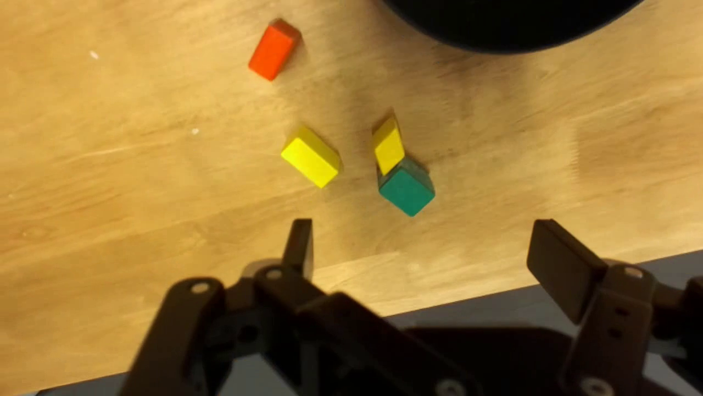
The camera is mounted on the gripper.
Operator: Which has the lower depth value, the yellow brick seen at (311, 157) or the bowl seen at (511, 25)?
Robot: bowl
Operator: Which has the lower depth value, the table seen at (138, 220) or the orange block seen at (274, 50)?
Robot: orange block
Operator: Which has the lower depth value, the yellow diamond seen at (388, 145) or the surface at (383, 313)?
Robot: yellow diamond seen at (388, 145)
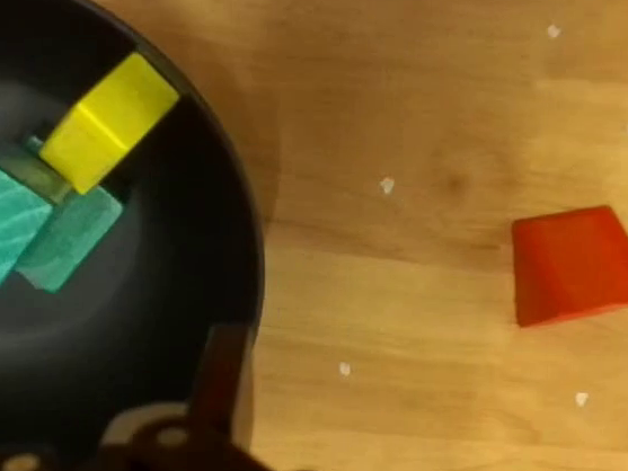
Operator: Which has the lower depth value, the yellow block seen at (112, 116) or the surface at (454, 46)?
Robot: yellow block seen at (112, 116)
Operator: Which has the lower depth value, the surface at (176, 441) or the red wedge seen at (580, 263)?
Robot: surface at (176, 441)
Operator: Which has the lower depth value, the surface at (334, 138) or the surface at (536, 426)?
Robot: surface at (334, 138)
